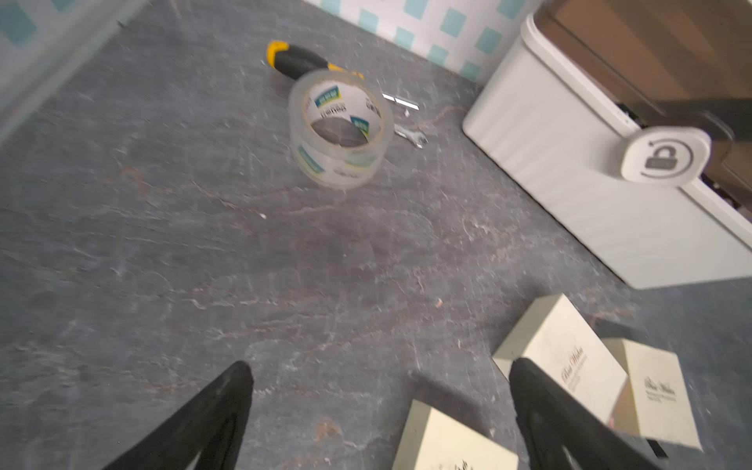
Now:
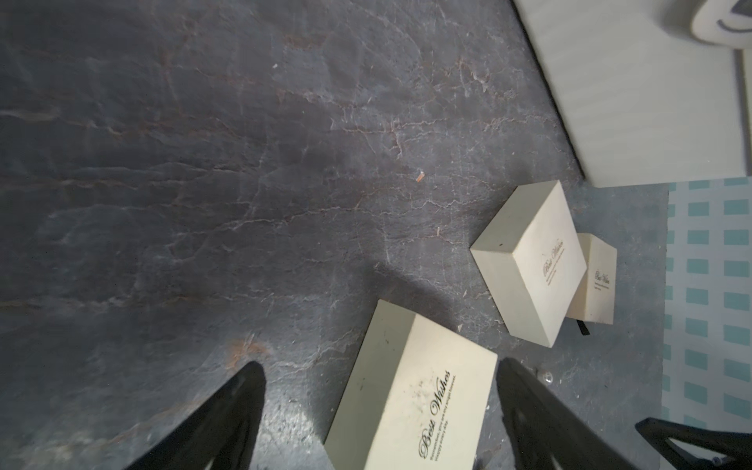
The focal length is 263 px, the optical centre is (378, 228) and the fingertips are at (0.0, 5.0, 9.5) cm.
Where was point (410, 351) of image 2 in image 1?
[429, 438]
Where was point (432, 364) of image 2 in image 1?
[449, 452]
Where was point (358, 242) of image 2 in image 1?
[395, 354]
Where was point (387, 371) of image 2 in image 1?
[413, 454]
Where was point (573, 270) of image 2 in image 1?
[605, 377]
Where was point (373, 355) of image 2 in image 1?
[407, 443]
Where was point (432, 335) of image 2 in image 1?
[448, 426]
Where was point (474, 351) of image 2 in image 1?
[492, 447]
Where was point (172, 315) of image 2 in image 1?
[290, 400]
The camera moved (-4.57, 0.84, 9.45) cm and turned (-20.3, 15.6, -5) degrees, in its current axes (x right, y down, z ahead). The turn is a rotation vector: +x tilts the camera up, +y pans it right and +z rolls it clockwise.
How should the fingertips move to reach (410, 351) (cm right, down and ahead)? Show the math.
Match in image 1: (429, 438)
Lens distortion: small
Corrected for the turn = (429, 438) rotated by (20.3, -15.6, 5) degrees = (342, 314)
Parallax in x = 342 - 410 = -68 px
Pixels from centre = 342 - 378 = -36 px
Depth = (focal length * move right - pixels from centre * move ahead) / parallax = (263 * (-4.57) - (-36) * 9.45) / (-68) = (-1201.91 - (-340.2)) / (-68) = -861.71 / (-68) = 12.7 cm
Right of the camera: about 1.5 cm
Down from the camera: about 5.5 cm
From the fingertips = (right, down, depth) - fingertips = (1.5, 5.5, 12.7) - (0.0, 5.0, 9.5) = (1.5, 0.5, 3.2) cm
Is that point where the fingertips would close? no
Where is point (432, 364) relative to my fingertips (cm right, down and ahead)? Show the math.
Match in image 1: (449, 452)
Lens distortion: small
Corrected for the turn = (449, 452) rotated by (20.3, -15.6, 5) degrees = (357, 322)
Parallax in x = 357 - 432 = -75 px
Pixels from centre = 357 - 378 = -21 px
Depth = (focal length * move right - pixels from centre * move ahead) / parallax = (263 * (-4.57) - (-21) * 9.45) / (-75) = (-1201.91 - (-198.45)) / (-75) = -1003.46 / (-75) = 13.4 cm
Right of the camera: about 2.7 cm
Down from the camera: about 6.5 cm
From the fingertips = (right, down, depth) - fingertips = (2.7, 6.5, 13.4) - (0.0, 5.0, 9.5) = (2.7, 1.5, 3.9) cm
Is that point where the fingertips would close? no
